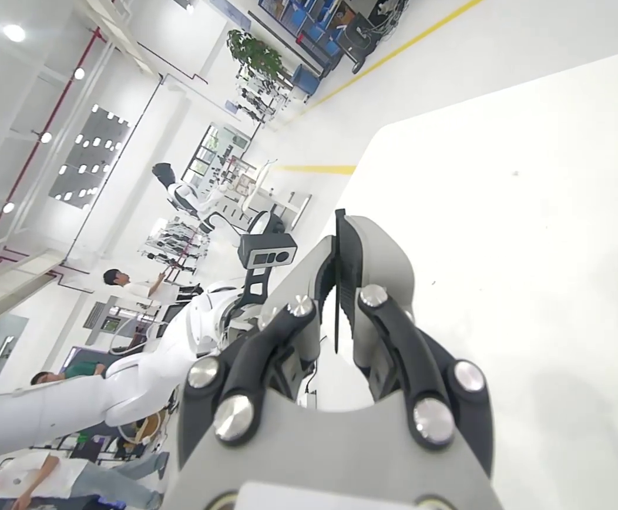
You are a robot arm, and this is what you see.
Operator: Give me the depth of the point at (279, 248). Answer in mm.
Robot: About 342 millimetres from the camera.
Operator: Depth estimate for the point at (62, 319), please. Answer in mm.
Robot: It's roughly 6045 millimetres from the lens.
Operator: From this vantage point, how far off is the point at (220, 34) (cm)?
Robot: That's 554.4 centimetres.
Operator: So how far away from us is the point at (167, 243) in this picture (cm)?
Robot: Maybe 591.5 centimetres.
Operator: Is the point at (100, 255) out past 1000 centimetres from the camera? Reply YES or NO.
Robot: NO
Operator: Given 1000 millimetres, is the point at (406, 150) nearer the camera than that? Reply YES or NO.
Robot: YES
